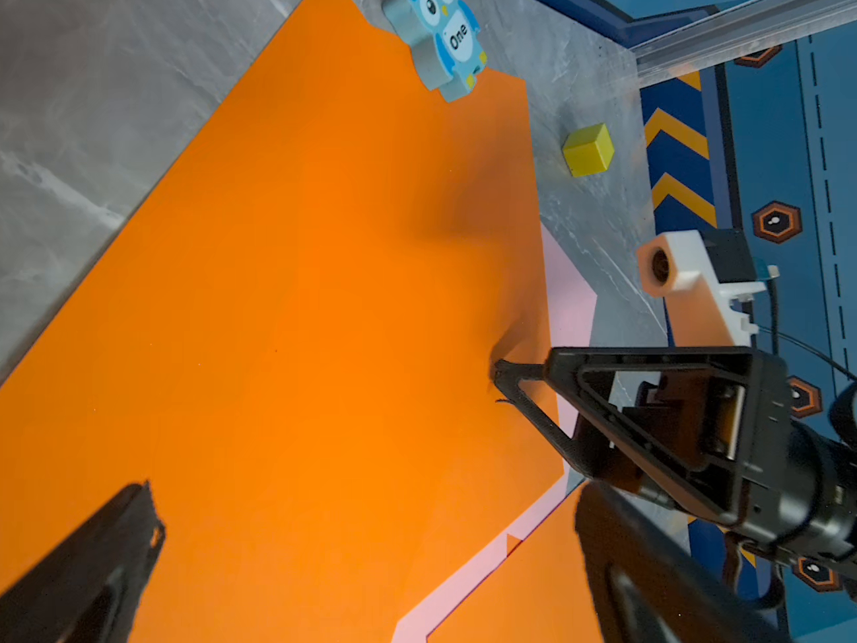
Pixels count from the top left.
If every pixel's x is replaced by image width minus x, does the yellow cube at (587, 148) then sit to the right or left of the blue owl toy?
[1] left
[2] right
1
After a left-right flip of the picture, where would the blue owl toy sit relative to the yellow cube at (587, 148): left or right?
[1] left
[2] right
2
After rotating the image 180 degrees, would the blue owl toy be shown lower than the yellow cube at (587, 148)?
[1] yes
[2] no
1
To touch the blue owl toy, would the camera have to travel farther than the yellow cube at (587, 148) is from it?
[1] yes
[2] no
2
